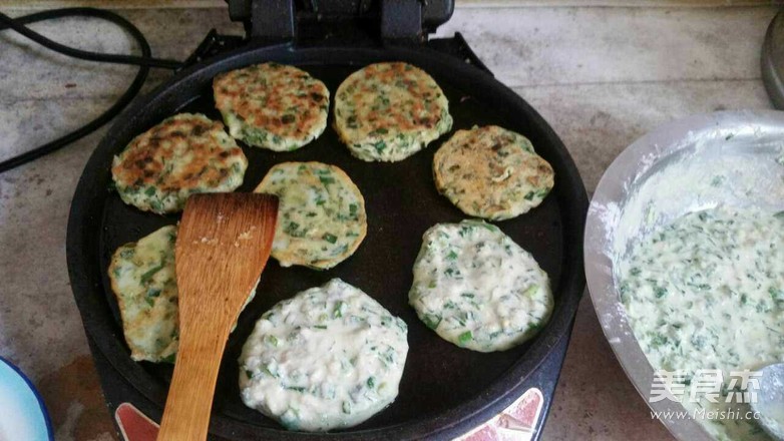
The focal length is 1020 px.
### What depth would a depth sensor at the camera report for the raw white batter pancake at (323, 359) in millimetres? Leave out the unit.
569

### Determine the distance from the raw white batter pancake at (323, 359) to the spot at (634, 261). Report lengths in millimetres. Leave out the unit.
219

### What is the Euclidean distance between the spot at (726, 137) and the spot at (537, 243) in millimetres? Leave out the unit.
154

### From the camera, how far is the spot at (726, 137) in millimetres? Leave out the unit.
685

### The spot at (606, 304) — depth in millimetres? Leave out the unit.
590

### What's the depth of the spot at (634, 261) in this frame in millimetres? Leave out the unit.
658

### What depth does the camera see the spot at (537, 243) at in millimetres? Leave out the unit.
646

